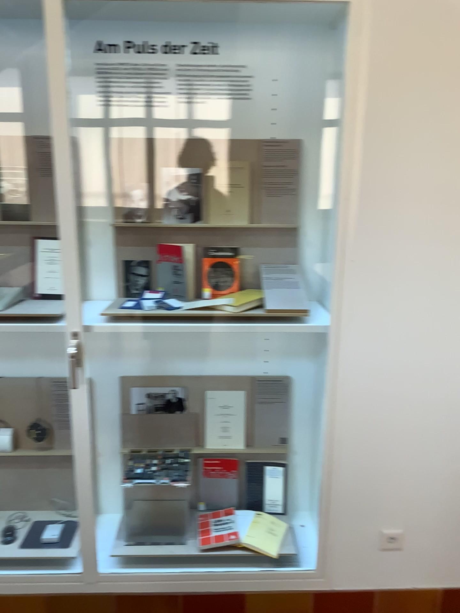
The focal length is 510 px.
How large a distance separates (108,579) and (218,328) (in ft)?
3.38

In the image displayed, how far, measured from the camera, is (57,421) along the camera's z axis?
213 centimetres

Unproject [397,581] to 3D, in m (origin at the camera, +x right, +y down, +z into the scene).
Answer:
(0.64, 1.07, 1.93)

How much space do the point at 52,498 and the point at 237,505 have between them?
31.3 inches

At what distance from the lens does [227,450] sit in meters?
2.15

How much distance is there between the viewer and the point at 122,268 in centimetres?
198

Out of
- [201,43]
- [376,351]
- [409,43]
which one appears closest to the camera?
[409,43]

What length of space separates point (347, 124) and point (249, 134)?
0.48 meters

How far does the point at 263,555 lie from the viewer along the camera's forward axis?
6.48ft

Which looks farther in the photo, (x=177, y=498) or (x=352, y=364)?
(x=177, y=498)

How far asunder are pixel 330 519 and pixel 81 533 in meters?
0.91

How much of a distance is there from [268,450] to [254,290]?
0.72 meters

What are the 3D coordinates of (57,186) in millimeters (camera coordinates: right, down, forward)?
(-627, -413, 1858)

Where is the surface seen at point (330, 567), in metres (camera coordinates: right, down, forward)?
(0.38, 1.00, 1.91)

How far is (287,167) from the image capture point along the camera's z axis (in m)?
1.91

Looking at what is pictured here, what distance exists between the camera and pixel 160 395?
6.99ft

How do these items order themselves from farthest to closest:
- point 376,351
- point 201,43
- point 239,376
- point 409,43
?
point 239,376
point 201,43
point 376,351
point 409,43

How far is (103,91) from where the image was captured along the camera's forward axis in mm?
1861

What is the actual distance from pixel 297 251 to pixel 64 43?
1.13m

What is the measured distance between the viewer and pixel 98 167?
6.31 feet

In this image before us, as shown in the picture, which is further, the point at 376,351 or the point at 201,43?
the point at 201,43

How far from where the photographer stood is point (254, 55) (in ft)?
6.04

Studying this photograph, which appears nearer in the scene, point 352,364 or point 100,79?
point 352,364
